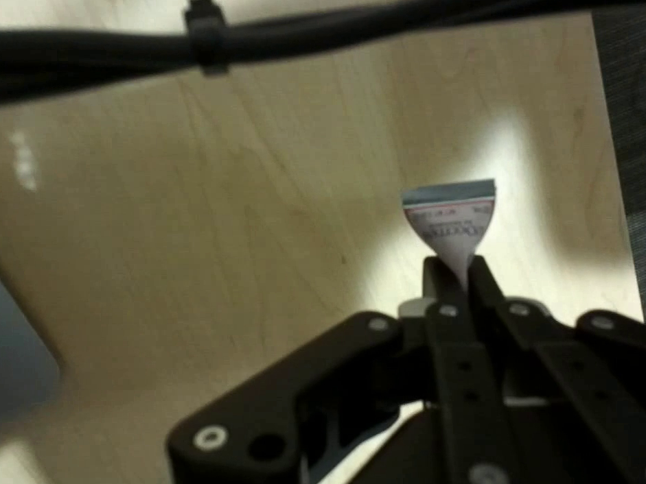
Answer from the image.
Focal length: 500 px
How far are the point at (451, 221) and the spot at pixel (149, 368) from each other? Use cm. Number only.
23.6
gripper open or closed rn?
It's closed on a small white packet.
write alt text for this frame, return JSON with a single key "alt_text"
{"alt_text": "Black robot gripper pinching a small white printed packet above a light wood tabletop, with black cables across the top"}
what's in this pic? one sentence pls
A black robot gripper is holding a small white packet with printed text over a light wood surface, with black cables running across the top of the view.
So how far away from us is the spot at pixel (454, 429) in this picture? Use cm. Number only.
7.7
